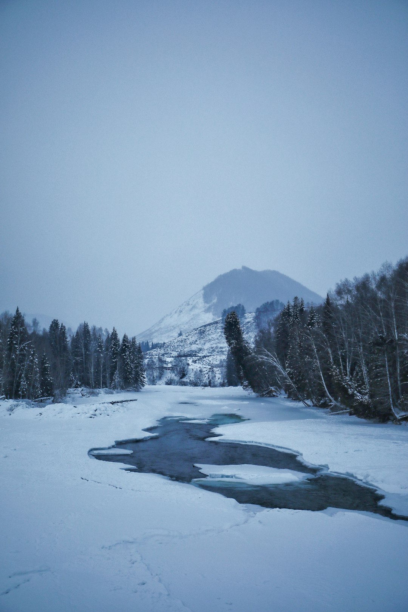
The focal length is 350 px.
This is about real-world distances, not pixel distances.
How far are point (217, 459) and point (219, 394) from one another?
57376 mm

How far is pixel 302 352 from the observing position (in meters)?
43.5

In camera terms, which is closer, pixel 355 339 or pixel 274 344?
pixel 355 339

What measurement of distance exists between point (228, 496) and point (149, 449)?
9605mm

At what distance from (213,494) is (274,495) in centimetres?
197

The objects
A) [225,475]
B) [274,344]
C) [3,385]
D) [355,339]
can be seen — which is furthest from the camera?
[274,344]

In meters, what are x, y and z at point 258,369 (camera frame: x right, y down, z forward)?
(9.47, 11.06, 61.78)

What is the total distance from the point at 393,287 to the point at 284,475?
22.2 meters

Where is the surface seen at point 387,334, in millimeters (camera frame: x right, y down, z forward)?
(15542, 2449, 29953)

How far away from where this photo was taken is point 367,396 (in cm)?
2888

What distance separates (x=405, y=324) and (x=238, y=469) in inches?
790

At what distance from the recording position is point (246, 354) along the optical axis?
66.1 m

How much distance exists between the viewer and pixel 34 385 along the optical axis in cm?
4903

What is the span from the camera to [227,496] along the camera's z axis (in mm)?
11180

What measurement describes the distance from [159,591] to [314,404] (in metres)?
43.9

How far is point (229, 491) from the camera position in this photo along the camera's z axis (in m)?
11.8

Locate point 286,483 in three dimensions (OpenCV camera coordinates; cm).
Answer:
(294, 634, 1264)

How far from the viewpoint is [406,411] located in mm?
26859

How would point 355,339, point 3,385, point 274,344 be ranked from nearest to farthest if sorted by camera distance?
point 355,339 < point 3,385 < point 274,344

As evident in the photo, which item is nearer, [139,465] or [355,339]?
[139,465]

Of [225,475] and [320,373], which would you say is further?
[320,373]

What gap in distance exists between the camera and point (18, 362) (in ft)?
169

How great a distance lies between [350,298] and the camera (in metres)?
58.0
